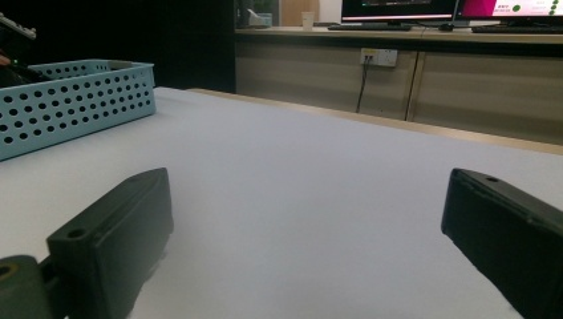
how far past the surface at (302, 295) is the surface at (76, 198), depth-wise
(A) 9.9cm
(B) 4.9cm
(A) 9.9cm
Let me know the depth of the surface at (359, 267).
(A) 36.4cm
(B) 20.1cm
(B) 20.1cm
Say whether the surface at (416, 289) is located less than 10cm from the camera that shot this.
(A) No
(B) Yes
(A) No
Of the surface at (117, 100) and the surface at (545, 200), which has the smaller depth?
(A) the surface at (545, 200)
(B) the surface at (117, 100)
(A) the surface at (545, 200)
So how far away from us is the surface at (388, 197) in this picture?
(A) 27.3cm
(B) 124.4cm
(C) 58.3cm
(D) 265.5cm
(A) 27.3cm
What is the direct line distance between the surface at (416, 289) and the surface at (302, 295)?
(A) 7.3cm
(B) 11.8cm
(A) 7.3cm
